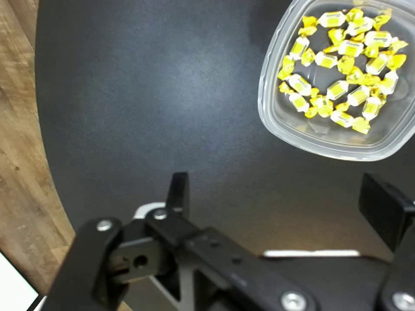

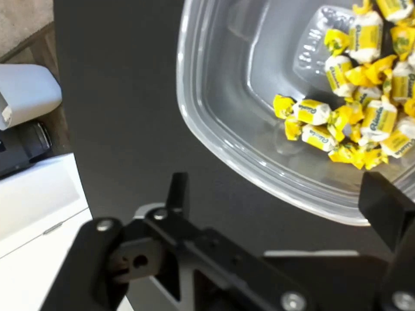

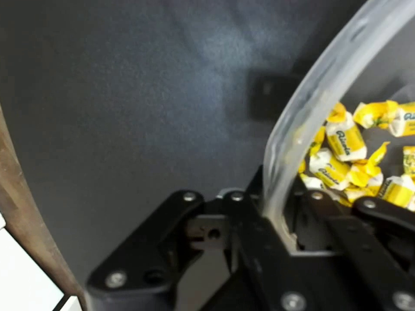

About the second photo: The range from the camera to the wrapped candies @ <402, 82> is seven inches.
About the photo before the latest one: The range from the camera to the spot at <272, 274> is three inches.
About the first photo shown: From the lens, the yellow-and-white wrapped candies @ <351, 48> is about fourteen inches away.
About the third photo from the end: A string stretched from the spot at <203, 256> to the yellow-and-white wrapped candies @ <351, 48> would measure fourteen inches.
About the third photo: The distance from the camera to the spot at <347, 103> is eight inches.
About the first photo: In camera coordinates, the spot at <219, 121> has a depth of sixteen inches.
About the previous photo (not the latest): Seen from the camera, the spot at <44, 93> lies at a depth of sixty-five inches.
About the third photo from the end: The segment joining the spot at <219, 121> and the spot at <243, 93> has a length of two inches.
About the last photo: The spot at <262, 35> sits eight inches from the camera.
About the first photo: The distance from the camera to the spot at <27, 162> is fifty-seven inches.
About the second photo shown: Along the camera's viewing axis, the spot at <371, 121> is eight inches out.
